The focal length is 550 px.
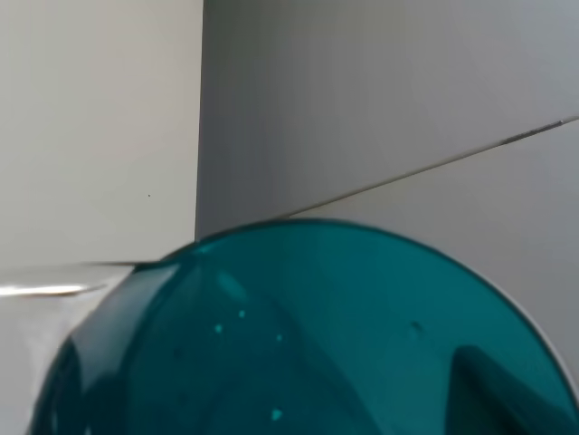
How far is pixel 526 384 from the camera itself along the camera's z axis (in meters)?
0.100

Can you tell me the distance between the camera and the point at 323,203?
460mm

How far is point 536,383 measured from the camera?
0.327 ft

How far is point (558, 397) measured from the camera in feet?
0.305

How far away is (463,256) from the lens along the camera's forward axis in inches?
15.40

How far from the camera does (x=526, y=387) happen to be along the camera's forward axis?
9.8 cm
